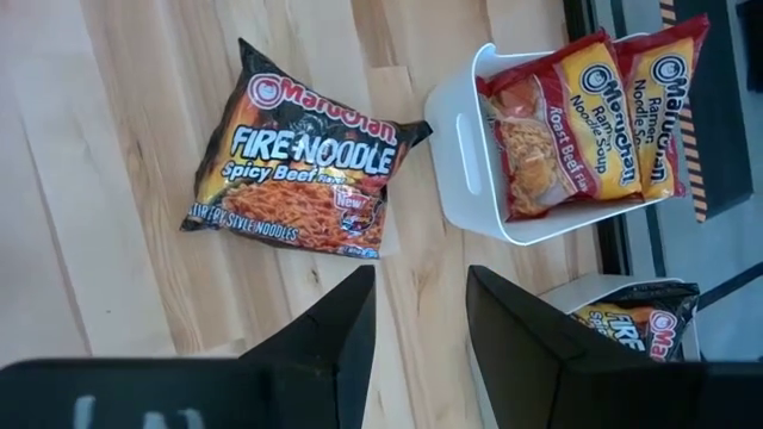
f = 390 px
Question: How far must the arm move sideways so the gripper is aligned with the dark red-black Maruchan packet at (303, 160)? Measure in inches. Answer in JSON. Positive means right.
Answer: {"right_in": -2.5}

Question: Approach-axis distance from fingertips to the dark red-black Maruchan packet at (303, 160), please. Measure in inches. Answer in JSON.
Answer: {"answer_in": 5.6}

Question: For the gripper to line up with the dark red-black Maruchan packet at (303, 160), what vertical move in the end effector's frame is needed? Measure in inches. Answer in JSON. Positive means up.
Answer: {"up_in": 0.2}

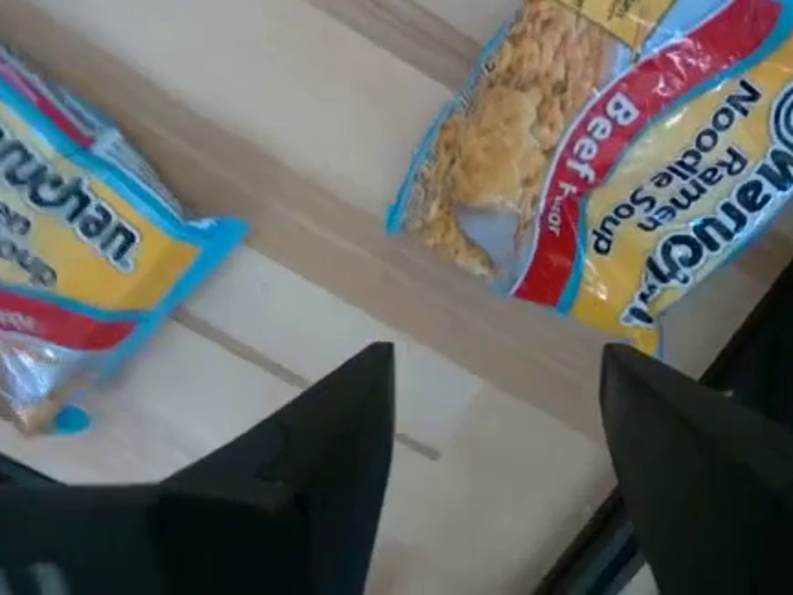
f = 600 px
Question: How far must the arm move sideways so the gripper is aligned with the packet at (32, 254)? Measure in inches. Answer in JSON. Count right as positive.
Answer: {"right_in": -5.9}

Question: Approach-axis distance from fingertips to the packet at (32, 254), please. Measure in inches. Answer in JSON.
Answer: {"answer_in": 3.6}

